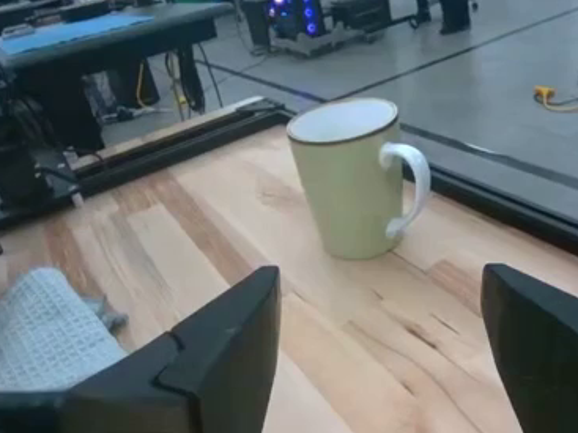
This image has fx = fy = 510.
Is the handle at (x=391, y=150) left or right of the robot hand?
right
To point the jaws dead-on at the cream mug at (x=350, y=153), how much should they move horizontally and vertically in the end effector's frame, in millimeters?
2mm to the right / 52mm down
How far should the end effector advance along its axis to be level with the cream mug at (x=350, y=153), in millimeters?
280mm
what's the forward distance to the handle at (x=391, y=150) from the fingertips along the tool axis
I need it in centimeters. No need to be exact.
28cm
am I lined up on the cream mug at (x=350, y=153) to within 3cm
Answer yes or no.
no
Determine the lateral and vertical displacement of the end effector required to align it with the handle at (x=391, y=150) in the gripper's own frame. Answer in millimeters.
34mm to the right / 51mm down
